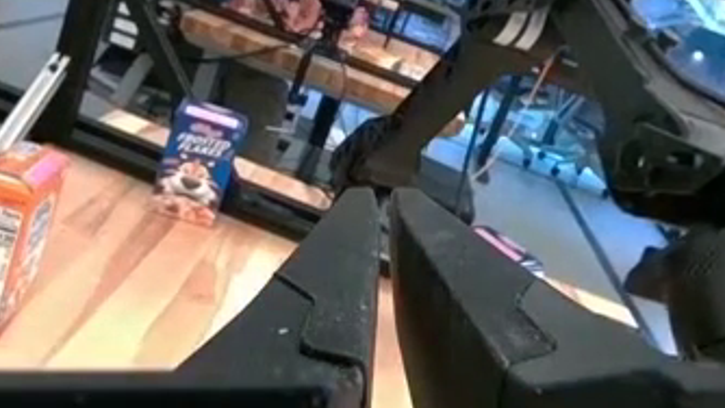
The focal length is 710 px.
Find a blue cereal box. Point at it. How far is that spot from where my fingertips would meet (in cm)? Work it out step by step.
Where the fingertips would meet: pixel (395, 229), depth ≈ 10.9 cm
Blue cereal box: pixel (207, 131), depth ≈ 72.9 cm
Forward = object depth − fingertip depth = 72.9 − 10.9 = 62.0 cm
Right of the fingertips ≈ -13.2 cm
Down from the fingertips ≈ 0.5 cm
Straight-line distance = √(forward² + right² + down²) = √(62.0² + (-13.2)² + 0.5²) = 63.4 cm
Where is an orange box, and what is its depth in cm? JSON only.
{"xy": [18, 183], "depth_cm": 45.8}
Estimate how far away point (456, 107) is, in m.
0.671
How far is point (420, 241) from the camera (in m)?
0.086
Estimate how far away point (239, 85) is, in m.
1.941
